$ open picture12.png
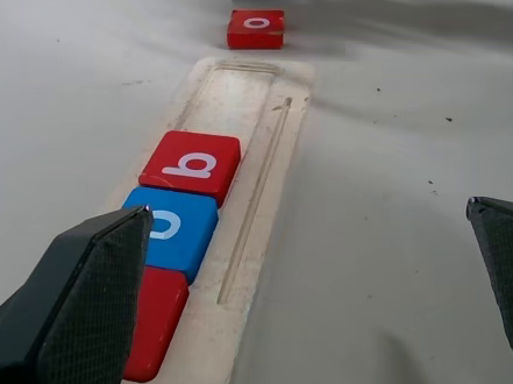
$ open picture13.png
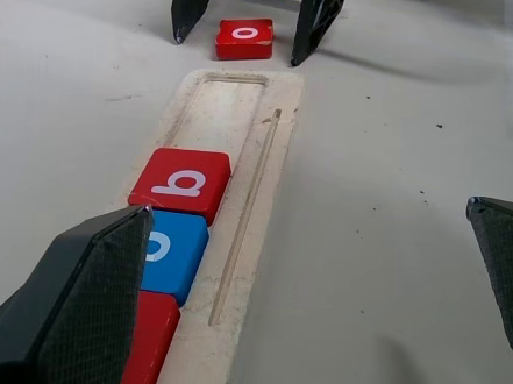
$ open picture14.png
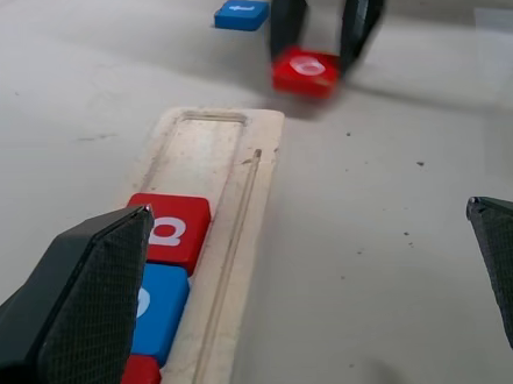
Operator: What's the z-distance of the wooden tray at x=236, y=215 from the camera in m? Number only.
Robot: 0.175
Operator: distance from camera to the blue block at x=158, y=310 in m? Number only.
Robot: 0.136
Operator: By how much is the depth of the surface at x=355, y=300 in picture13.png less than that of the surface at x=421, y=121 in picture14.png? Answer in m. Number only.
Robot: 0.083
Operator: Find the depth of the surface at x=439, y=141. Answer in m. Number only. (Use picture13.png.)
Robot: 0.191
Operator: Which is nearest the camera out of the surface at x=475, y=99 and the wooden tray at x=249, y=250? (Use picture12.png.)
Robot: wooden tray at x=249, y=250
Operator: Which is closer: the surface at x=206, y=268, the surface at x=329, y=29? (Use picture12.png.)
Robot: surface at x=206, y=268
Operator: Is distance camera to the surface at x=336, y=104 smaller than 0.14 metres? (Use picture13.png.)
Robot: No.
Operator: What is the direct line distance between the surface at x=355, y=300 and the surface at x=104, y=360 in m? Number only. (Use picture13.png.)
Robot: 0.084
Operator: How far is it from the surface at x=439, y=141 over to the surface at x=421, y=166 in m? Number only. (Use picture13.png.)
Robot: 0.019
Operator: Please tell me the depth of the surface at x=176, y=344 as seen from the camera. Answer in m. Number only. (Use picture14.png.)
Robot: 0.133
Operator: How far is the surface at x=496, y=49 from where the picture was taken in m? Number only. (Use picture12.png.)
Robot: 0.244
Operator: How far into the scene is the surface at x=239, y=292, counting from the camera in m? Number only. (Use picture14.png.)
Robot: 0.148
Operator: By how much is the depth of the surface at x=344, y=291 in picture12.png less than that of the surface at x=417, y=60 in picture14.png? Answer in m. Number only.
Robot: 0.132
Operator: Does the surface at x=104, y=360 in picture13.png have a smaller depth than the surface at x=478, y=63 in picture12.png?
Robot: Yes.
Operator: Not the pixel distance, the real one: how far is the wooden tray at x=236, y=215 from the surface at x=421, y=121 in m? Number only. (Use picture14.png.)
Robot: 0.109
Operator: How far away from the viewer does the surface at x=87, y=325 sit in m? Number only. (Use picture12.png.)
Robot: 0.071
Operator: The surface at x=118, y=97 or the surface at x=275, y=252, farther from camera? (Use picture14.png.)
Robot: surface at x=118, y=97
